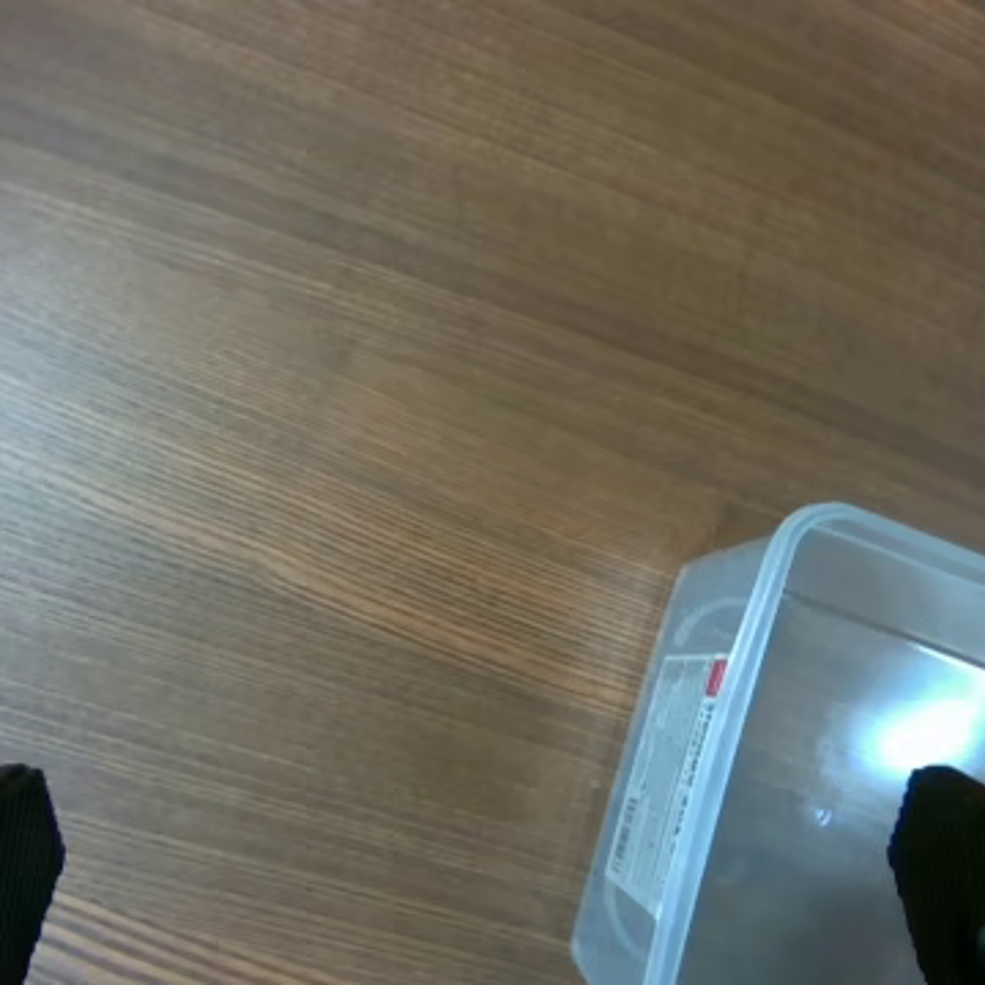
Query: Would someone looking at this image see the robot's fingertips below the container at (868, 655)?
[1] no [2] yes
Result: 2
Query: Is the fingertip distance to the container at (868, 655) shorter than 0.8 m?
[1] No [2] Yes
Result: 2
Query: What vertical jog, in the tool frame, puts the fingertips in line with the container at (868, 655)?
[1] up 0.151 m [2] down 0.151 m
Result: 2
